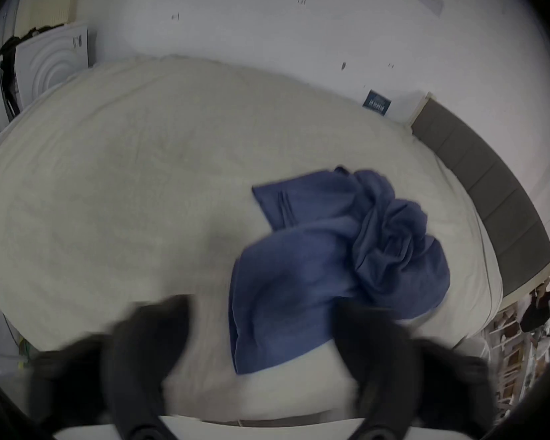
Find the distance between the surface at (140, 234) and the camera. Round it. 20 centimeters.
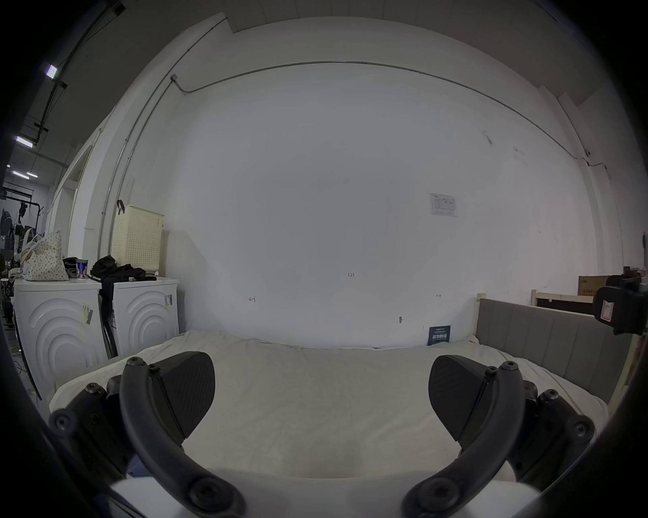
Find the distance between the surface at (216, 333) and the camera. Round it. 109 centimeters.
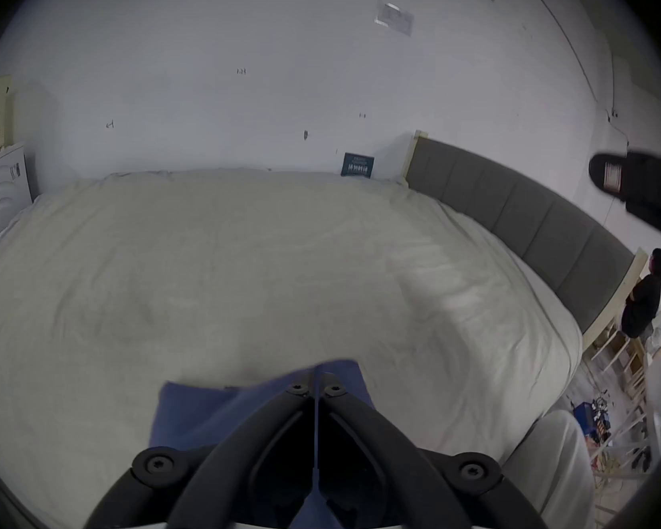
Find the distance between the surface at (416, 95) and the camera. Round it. 86 centimeters.
